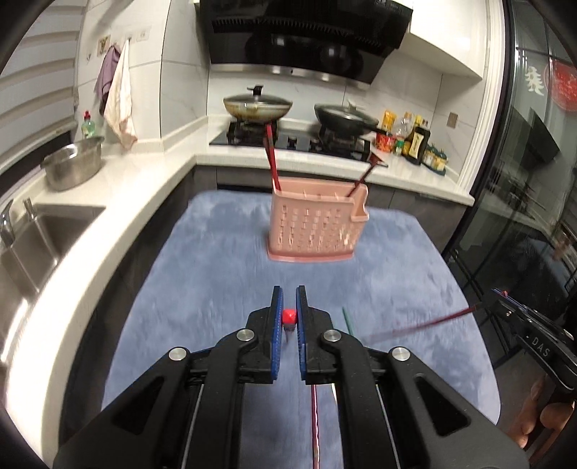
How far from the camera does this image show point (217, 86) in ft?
3.360

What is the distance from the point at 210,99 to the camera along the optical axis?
107.1 centimetres

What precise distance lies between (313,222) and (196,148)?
614 millimetres

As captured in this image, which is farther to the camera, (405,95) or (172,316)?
(405,95)

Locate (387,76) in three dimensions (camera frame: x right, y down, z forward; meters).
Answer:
(0.593, -0.955, 0.992)

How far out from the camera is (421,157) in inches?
40.22

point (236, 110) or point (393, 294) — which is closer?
point (393, 294)

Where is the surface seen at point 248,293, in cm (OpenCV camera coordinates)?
(-6.9, 10.1, 36.5)

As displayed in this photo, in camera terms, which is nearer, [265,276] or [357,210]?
[265,276]

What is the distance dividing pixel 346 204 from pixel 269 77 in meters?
1.068

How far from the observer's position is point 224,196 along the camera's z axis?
0.601 metres

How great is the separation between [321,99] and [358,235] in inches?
40.72

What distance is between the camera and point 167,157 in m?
0.655

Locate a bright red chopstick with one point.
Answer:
[289,316]

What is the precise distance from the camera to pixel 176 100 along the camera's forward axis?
2.309 feet

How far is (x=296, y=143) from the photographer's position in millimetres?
861

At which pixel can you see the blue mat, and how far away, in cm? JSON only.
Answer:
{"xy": [216, 267], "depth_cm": 40.0}

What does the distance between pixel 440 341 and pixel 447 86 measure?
4.907ft

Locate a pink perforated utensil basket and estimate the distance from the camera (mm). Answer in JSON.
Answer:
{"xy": [313, 227], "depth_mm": 397}

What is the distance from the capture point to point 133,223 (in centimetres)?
37.8
